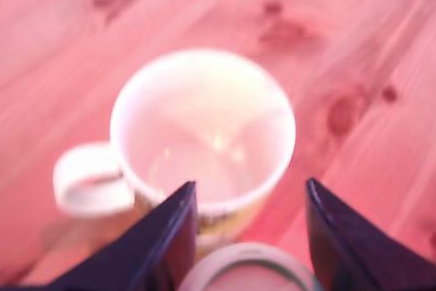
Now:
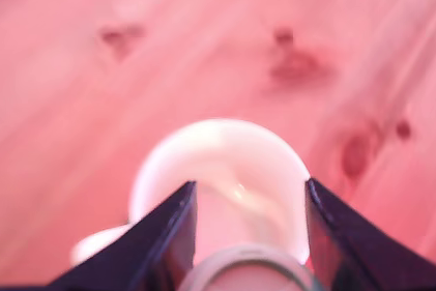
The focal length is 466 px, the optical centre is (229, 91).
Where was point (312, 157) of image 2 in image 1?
[298, 115]
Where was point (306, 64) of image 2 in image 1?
[294, 32]
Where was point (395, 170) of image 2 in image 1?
[380, 130]
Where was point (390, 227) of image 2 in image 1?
[375, 183]
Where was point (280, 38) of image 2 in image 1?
[269, 9]
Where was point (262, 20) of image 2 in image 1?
out of view
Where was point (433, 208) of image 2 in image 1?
[419, 167]
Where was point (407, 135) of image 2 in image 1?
[393, 98]
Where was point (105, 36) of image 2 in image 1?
[95, 2]
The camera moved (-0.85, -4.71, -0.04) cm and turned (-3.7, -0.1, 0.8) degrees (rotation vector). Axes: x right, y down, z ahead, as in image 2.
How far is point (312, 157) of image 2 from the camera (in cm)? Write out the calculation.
Same point in image 1: (298, 115)
Lens distortion: small
Corrected for the turn = (298, 115) rotated by (3.7, 0.1, -0.8) degrees = (299, 84)
Parallax in y = 84 - 157 = -73 px
Pixels from centre = 84 - 91 = -7 px
Depth = (focal length * move down - pixels from centre * move ahead) / parallax = (466 * (-4.71) - (-7) * (-0.04)) / (-73) = (-2194.86 - 0.28) / (-73) = -2195.14 / (-73) = 30.1 cm
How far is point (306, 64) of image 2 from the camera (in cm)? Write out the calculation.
Same point in image 1: (294, 32)
Lens distortion: small
Corrected for the turn = (294, 32) rotated by (3.7, 0.1, -0.8) degrees = (294, 0)
Parallax in y = 0 - 64 = -64 px
Pixels from centre = 0 - 91 = -91 px
Depth = (focal length * move down - pixels from centre * move ahead) / parallax = (466 * (-4.71) - (-91) * (-0.04)) / (-64) = (-2194.86 - 3.64) / (-64) = -2198.5 / (-64) = 34.4 cm
